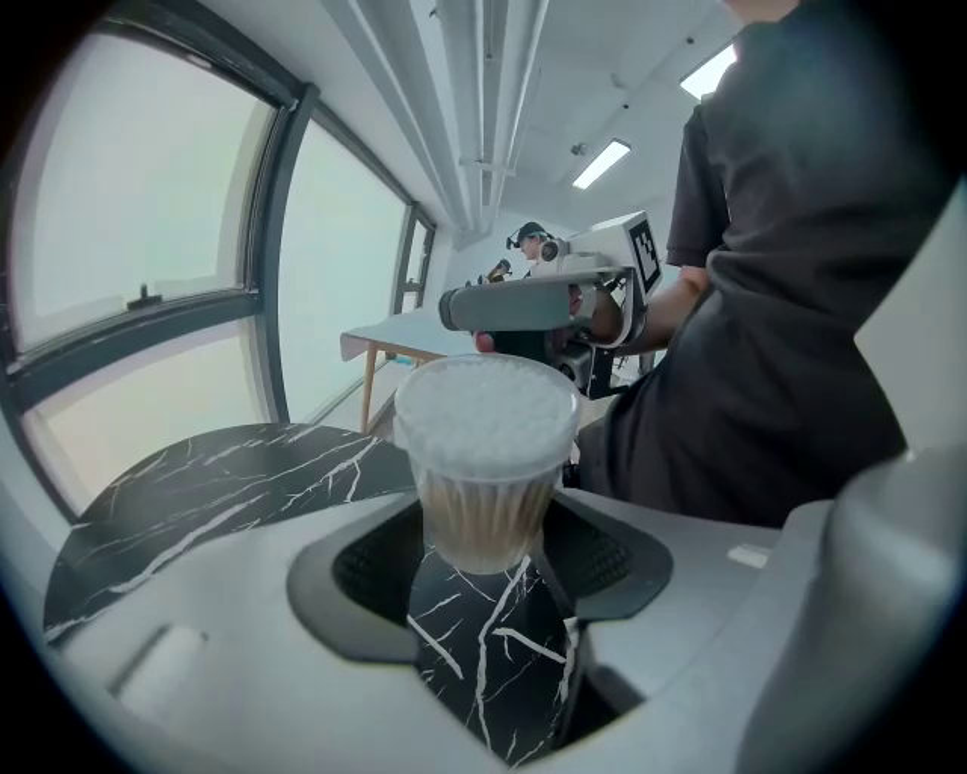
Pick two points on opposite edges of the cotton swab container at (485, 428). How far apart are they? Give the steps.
Physical size ≈ 5.1 cm
Edge pixels: (411, 464), (561, 464)
Apparent size = 561 - 411 = 150 px
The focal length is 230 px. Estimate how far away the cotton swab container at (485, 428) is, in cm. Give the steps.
Depth = focal length × physical size / apparent size = 230 × 5.1 / 150 = 7.8 cm
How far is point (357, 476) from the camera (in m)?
0.354
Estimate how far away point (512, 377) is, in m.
0.091
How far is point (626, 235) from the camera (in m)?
0.122
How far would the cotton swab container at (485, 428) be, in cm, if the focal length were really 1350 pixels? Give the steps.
Depth = focal length × physical size / apparent size = 1350 × 5.1 / 150 = 45.9 cm
